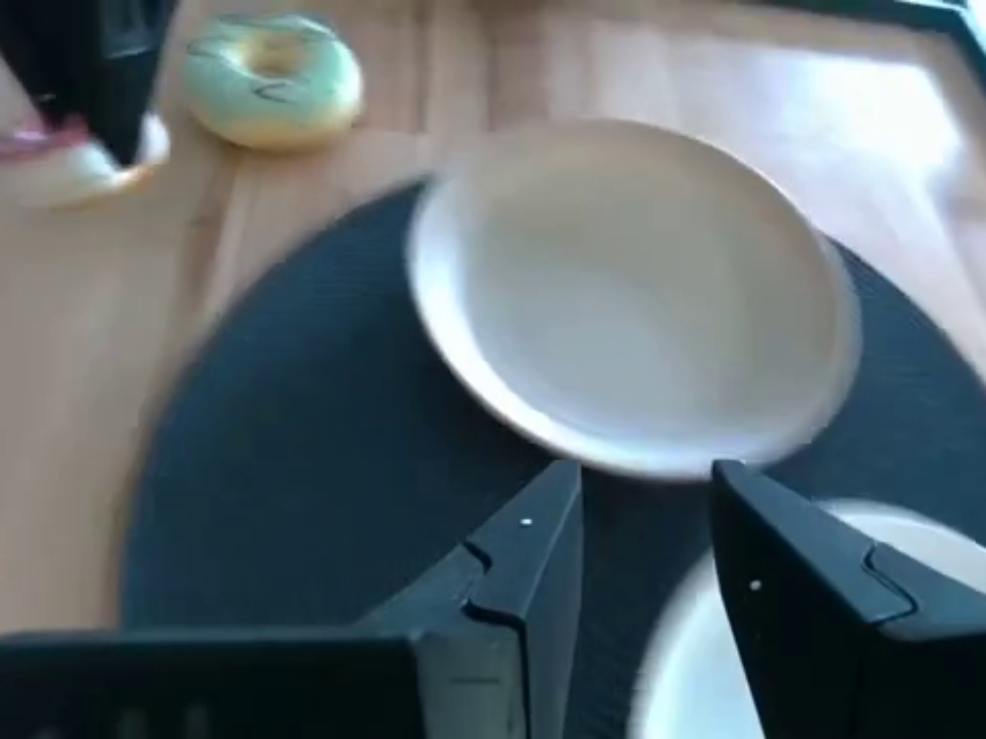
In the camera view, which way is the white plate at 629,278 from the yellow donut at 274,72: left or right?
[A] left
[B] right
B
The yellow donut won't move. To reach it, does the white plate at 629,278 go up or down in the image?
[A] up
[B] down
A
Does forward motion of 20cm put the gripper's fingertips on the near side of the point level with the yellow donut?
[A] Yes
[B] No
A
